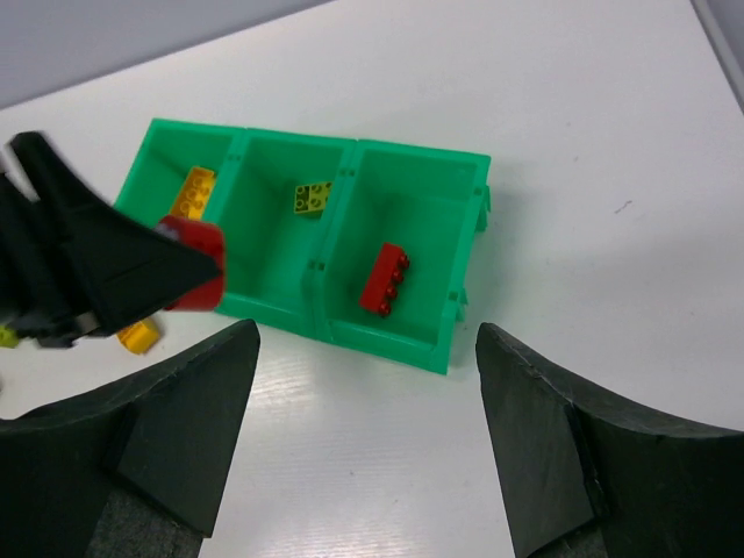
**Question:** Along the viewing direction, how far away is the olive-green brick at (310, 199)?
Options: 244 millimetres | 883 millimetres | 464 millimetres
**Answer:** 464 millimetres

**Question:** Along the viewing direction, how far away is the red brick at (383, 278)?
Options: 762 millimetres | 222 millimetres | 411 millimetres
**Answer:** 411 millimetres

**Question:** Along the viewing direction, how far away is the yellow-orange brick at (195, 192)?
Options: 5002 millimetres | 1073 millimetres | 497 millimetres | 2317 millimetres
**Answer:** 497 millimetres

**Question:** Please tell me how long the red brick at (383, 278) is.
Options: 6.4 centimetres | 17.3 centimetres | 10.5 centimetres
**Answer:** 6.4 centimetres

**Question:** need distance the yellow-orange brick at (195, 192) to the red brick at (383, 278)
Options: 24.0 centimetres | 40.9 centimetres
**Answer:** 24.0 centimetres

